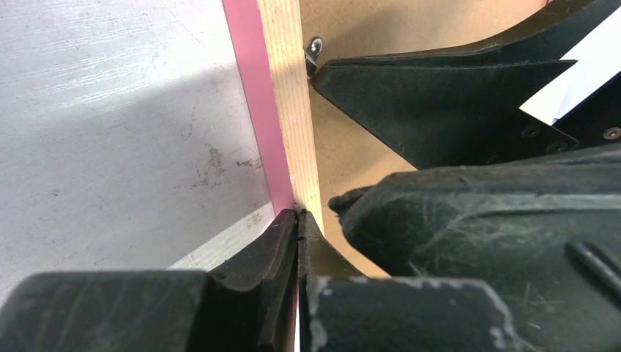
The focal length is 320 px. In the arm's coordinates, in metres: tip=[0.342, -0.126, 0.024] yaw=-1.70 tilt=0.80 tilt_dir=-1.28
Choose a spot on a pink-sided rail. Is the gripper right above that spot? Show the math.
Pink-sided rail: pixel (279, 183)
Spot straight below the gripper: (277, 201)
Gap right in the image ~ -0.004 m
Gap up in the image ~ 0.017 m
Image right, in the arm's axes = (cos(yaw), sin(yaw)) = (cos(-1.70), sin(-1.70)) = (-0.129, -0.992)
Image up, in the arm's axes = (-sin(yaw), cos(yaw)) = (0.992, -0.129)
Move = gap right * image right + gap up * image up = -0.004 * (-0.129, -0.992) + 0.017 * (0.992, -0.129) = (0.017, 0.002) m
Goal = tip + move = (0.342, -0.126) + (0.017, 0.002) = (0.359, -0.124) m
Distance to move = sqrt(0.017**2 + 0.002**2) = 0.017 m
Lined up (within 0.02 m)? 0.017 < 0.02, so yes
